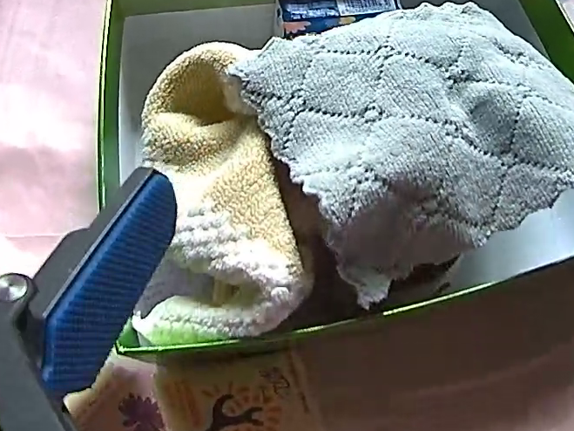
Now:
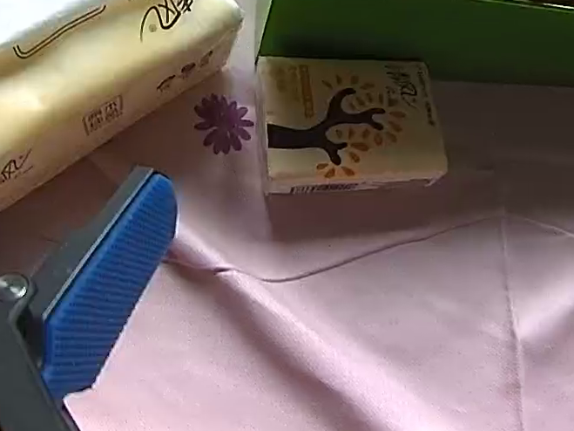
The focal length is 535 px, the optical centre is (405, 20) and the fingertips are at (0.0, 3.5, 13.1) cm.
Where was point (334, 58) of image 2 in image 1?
[210, 364]
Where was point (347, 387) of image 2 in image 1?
out of view
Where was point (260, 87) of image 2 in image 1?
[156, 400]
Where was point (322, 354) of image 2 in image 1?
out of view
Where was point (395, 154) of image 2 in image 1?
out of view
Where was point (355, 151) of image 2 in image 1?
out of view
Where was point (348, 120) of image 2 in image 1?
[231, 422]
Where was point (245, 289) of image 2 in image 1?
out of view
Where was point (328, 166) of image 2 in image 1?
out of view
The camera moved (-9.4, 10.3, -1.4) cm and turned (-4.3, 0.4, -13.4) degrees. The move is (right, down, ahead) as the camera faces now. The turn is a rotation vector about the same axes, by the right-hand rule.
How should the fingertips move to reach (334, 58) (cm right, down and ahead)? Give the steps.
In image 1: (210, 364)
Lens distortion: too large to triangulate
Estimated depth ~ 22.7 cm
Right of the camera = (x - centre x) * depth / focal length = (334 - 405) * 22.7 / 535 = -3.0 cm
Down from the camera = (y - centre y) * depth / focal length = (58 - 20) * 22.7 / 535 = 1.6 cm
From the fingertips = (right, down, depth) - fingertips = (-3.0, 1.6, 22.7) - (0.0, 3.5, 13.1) = (-3.0, -1.9, 9.6) cm
Is that point where the fingertips would close? no
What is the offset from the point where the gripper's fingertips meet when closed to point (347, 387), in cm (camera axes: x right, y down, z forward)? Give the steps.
In image 1: out of view, so can't triangulate
Estimated depth ~ 16.1 cm
Right of the camera ~ -2.1 cm
Down from the camera ~ 13.4 cm
From the fingertips = (right, down, depth) - fingertips = (-2.1, 13.4, 16.1) - (0.0, 3.5, 13.1) = (-2.1, 9.9, 3.0) cm
Is that point where the fingertips would close? no
